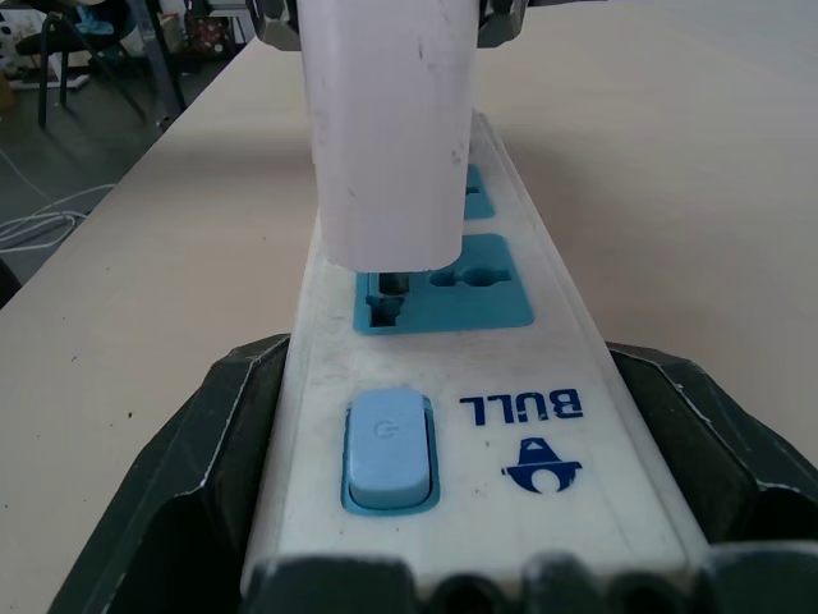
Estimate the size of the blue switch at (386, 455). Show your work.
True span ≈ 1.7 cm
Edge pixels: (381, 390), (391, 509)
Span in the image = √((391 - 381)² + (509 - 390)²) = 119 px
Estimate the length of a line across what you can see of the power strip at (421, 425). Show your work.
True span ≈ 6.1 cm
Edge pixels: (257, 510), (598, 335)
Span in the image = √((598 - 257)² + (510 - 335)²) = 383 px
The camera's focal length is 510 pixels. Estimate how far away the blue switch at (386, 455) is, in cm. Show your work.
Distance = focal length · true span / span in the image = 510 · 1.7 / 119 = 7.3 cm
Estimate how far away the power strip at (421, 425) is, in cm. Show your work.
Distance = focal length · true span / span in the image = 510 · 6.1 / 383 = 8.1 cm
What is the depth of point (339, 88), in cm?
6.5
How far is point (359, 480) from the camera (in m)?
0.07
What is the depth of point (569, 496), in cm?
6.5
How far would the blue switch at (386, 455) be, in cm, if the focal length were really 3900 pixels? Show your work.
Distance = focal length · true span / span in the image = 3900 · 1.7 / 119 = 55.7 cm
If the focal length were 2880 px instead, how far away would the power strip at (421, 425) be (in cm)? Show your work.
Distance = focal length · true span / span in the image = 2880 · 6.1 / 383 = 45.9 cm
